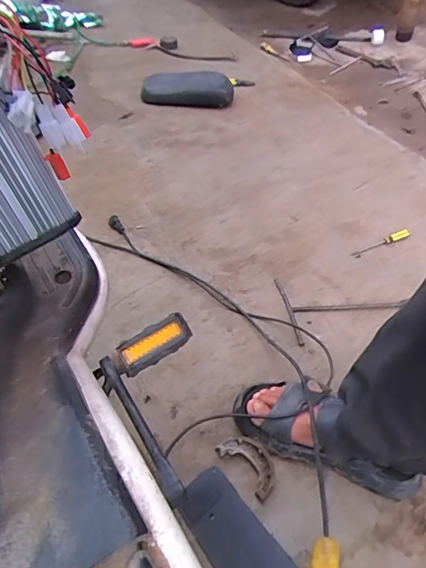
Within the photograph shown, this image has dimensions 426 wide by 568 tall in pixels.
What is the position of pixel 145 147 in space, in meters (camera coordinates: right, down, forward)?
(-0.202, -0.411, 1.371)

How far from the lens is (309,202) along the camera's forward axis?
3.979ft

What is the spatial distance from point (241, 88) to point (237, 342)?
1202mm

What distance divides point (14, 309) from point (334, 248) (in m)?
0.830

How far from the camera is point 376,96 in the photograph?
177.7 centimetres

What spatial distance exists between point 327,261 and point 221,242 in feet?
0.818

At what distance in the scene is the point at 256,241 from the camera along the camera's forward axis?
3.550 feet

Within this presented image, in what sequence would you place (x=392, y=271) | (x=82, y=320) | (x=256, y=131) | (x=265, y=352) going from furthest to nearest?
(x=256, y=131)
(x=392, y=271)
(x=265, y=352)
(x=82, y=320)

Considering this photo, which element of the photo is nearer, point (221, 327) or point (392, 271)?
point (221, 327)

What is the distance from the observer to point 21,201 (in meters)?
0.365

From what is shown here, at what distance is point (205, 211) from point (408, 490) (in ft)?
2.510

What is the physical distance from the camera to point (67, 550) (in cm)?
22.5

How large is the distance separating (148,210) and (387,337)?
2.424 ft

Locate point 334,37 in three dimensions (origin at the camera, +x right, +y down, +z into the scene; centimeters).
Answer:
(58.3, -118.5, 218.8)

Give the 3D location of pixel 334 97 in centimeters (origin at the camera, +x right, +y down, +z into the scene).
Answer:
(47.1, -72.1, 175.9)

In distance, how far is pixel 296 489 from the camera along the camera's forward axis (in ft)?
2.153

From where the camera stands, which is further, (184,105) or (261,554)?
(184,105)

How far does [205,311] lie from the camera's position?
0.900 metres

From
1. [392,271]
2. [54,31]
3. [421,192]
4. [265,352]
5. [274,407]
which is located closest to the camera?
[274,407]

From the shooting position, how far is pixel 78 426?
267 millimetres

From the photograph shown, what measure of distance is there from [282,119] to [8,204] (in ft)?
4.417

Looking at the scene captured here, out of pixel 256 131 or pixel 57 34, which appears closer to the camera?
pixel 256 131

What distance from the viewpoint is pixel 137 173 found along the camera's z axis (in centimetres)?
126.8
